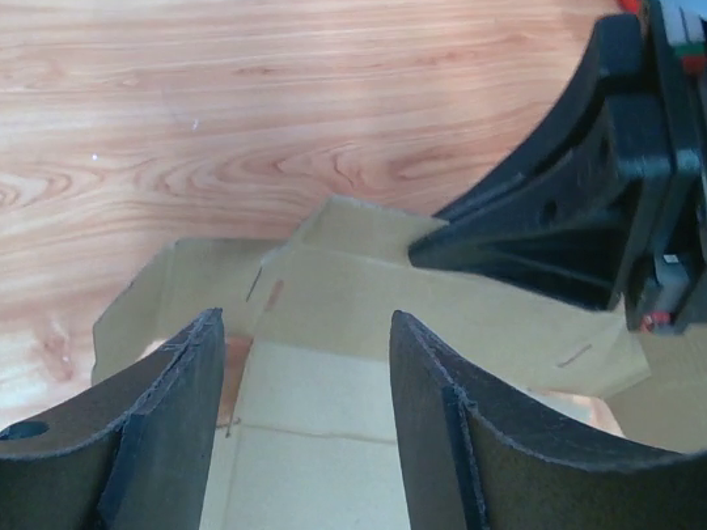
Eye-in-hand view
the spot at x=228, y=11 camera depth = 37.5 centimetres.
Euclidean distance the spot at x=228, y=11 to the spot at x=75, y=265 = 19.8 centimetres.
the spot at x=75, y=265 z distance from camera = 31.1 centimetres.
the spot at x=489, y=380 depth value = 10.1 centimetres.
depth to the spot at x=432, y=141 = 40.6 centimetres.
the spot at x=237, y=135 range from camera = 35.8 centimetres.
